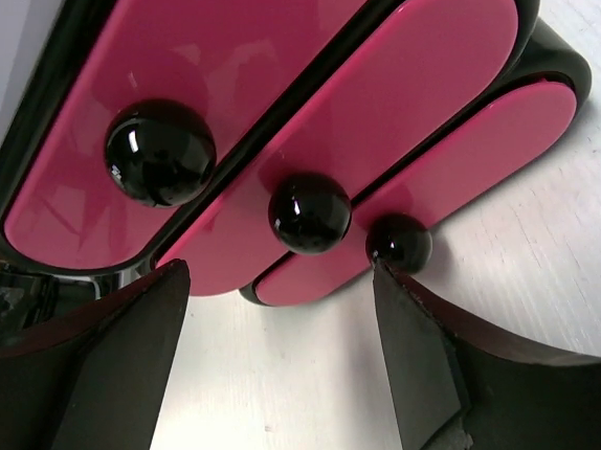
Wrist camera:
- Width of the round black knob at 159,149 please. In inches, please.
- 1.1 inches
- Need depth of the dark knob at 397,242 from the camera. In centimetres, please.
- 18.3 centimetres
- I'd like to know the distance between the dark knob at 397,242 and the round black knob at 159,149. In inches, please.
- 4.5 inches
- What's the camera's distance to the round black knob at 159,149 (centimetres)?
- 10.7 centimetres
